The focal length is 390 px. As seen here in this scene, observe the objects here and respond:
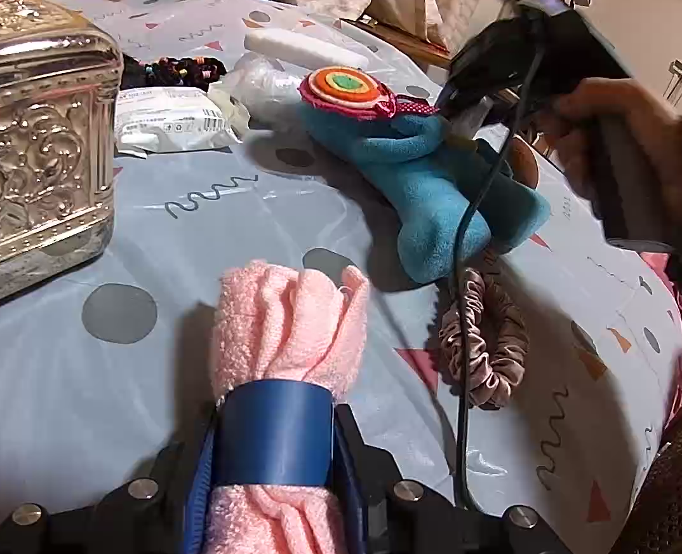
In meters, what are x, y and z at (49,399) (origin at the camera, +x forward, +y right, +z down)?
(0.096, -0.094, 0.039)

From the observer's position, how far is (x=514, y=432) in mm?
158

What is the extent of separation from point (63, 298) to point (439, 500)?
0.147 metres

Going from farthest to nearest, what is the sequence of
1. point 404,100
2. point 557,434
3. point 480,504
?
point 404,100
point 557,434
point 480,504

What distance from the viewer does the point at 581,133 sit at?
0.188 meters

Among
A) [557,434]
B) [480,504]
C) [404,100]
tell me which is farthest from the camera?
[404,100]

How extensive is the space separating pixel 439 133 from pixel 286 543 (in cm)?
22.7

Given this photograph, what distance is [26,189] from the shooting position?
0.311 feet

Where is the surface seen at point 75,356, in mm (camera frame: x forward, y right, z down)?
(111, -91, 27)

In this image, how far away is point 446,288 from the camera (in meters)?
0.216

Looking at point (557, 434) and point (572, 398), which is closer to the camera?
point (557, 434)

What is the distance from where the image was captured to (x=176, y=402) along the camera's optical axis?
116 mm

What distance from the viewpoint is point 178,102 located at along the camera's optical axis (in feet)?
0.749

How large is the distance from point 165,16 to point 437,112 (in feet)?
1.493

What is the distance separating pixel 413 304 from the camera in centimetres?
19.7

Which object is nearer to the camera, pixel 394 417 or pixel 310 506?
pixel 310 506

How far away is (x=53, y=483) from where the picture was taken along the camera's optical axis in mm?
79

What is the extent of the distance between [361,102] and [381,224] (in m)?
0.076

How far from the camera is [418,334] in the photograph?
0.597 ft

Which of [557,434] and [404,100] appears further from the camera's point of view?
[404,100]

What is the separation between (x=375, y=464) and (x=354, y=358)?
0.043 m

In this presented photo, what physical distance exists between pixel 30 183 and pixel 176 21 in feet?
1.571

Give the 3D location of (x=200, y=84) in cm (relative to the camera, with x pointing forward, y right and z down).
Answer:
(27.8, -10.8, -16.2)
